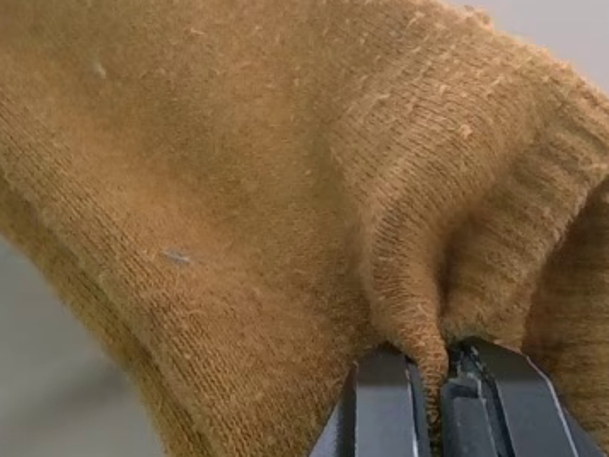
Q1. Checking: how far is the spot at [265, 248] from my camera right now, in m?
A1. 0.106

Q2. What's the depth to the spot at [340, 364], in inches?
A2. 3.7

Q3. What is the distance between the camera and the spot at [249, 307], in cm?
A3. 10.0

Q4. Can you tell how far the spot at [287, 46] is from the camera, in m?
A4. 0.120

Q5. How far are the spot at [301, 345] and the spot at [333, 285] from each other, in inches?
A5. 0.4

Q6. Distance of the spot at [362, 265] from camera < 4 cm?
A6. No.

